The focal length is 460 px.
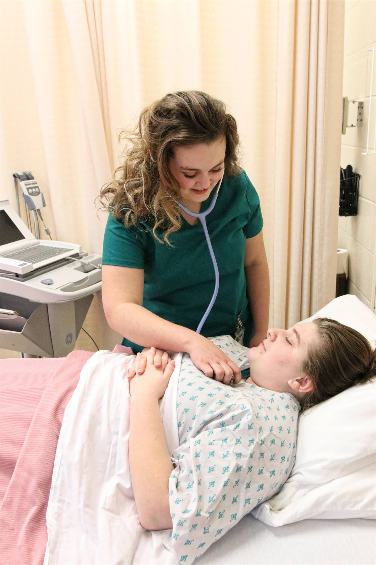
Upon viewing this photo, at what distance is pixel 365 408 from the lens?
1.04 meters

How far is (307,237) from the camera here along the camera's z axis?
2213 mm

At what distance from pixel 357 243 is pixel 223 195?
3.62 ft

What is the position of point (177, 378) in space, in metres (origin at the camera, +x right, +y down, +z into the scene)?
(-0.03, 0.25, 1.17)

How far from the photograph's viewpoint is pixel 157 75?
223 centimetres

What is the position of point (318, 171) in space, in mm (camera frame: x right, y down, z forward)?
(606, -515, 2129)

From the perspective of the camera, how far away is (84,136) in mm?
2262

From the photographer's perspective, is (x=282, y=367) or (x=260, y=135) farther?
(x=260, y=135)

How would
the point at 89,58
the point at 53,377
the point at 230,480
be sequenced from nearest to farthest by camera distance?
the point at 230,480, the point at 53,377, the point at 89,58

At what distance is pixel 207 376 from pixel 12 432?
50 cm

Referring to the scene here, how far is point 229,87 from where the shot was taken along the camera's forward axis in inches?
87.6

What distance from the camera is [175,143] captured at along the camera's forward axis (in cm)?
119

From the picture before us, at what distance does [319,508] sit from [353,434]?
0.17 m

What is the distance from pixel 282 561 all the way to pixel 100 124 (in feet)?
6.33

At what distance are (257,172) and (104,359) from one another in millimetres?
1378

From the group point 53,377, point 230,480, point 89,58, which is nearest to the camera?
point 230,480

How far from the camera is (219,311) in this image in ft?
5.03

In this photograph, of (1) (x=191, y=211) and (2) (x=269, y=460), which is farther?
(1) (x=191, y=211)

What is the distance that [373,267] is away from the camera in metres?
1.96

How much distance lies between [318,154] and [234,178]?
808 millimetres

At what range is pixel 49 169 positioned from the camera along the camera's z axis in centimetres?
234

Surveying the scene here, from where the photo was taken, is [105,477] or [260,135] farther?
[260,135]

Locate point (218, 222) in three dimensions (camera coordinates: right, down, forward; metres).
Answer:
(0.10, -0.19, 1.45)
